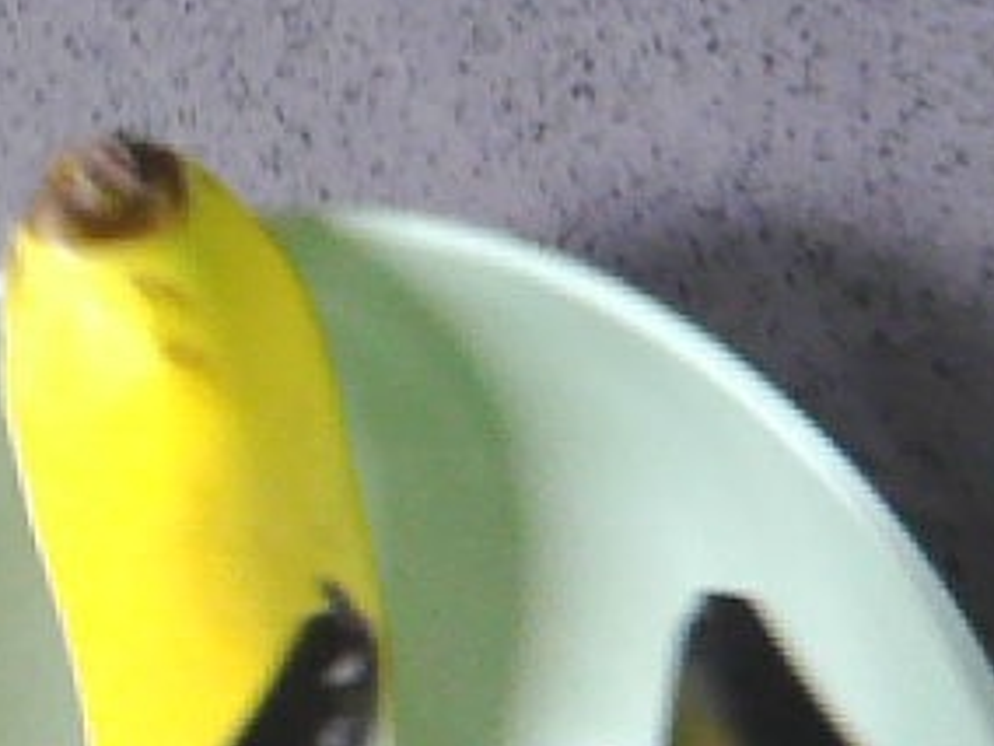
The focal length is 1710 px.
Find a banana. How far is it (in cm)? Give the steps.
Location: (169, 380)
Edges: (33, 530), (351, 461)
Size in the image = √((351 - 33)² + (530 - 461)²) = 325 px
Real size ≈ 3.9 cm
Distance = focal length · real size / size in the image = 1710 · 3.9 / 325 = 20.5 cm
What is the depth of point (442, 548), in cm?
25.8
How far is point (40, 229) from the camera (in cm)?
19.1
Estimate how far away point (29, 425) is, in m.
0.200
